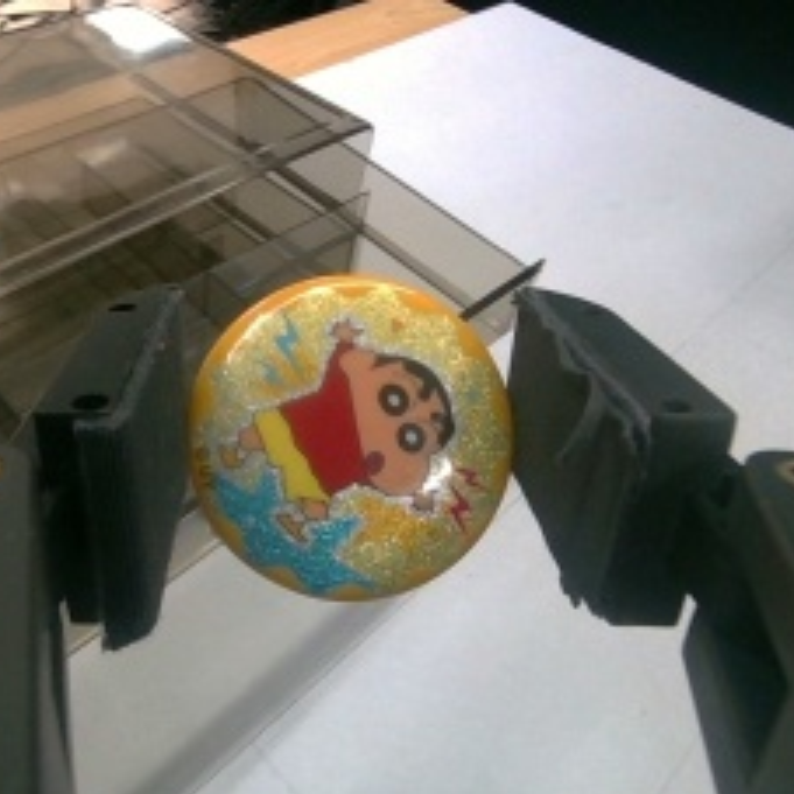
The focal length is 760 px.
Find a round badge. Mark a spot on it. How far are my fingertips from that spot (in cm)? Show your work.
Where the fingertips would meet: at (331, 387), depth ≈ 10.8 cm
Round badge: at (351, 428), depth ≈ 9.2 cm
Ahead = object depth - fingertip depth = 9.2 - 10.8 = -1.6 cm
Right of the fingertips ≈ 0.2 cm
Down from the fingertips ≈ 0.6 cm
Total distance = √(ahead² + right² + down²) = √((-1.6)² + 0.2² + 0.6²) = 1.7 cm
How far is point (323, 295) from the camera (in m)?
0.095
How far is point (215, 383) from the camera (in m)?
0.094
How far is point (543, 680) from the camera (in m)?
0.243
